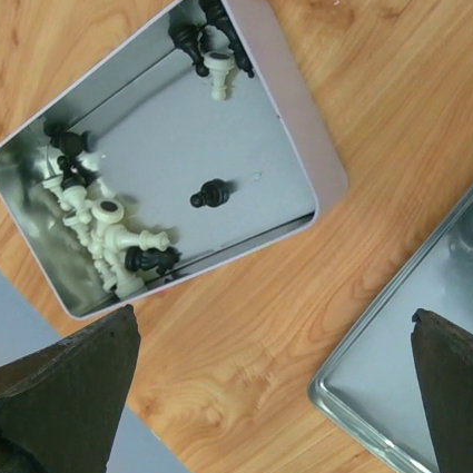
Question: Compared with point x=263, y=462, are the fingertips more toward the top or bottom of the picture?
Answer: top

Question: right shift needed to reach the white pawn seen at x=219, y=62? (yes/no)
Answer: no

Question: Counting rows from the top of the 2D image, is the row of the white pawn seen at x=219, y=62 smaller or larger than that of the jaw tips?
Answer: smaller

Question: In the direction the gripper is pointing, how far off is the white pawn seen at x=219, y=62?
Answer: about 6.0 in

